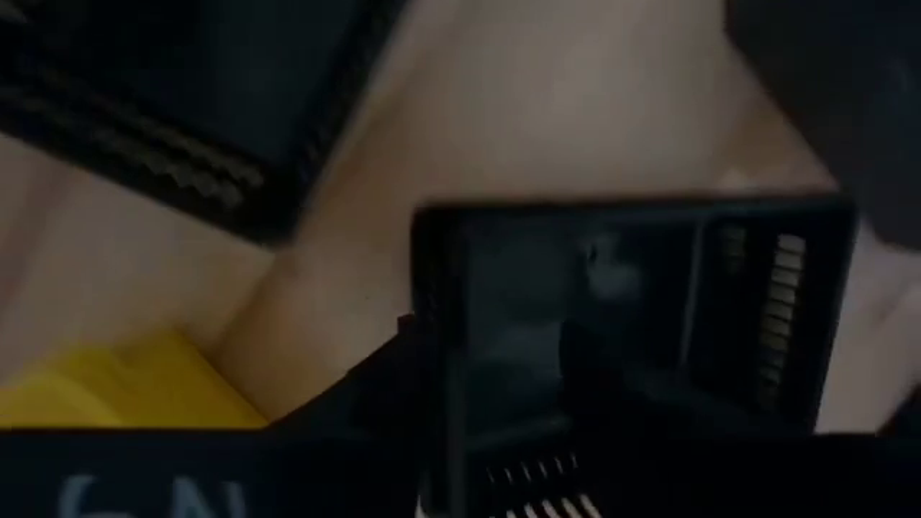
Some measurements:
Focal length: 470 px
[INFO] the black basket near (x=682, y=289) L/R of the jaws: right
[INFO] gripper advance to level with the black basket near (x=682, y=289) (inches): 4
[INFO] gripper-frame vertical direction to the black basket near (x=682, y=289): down
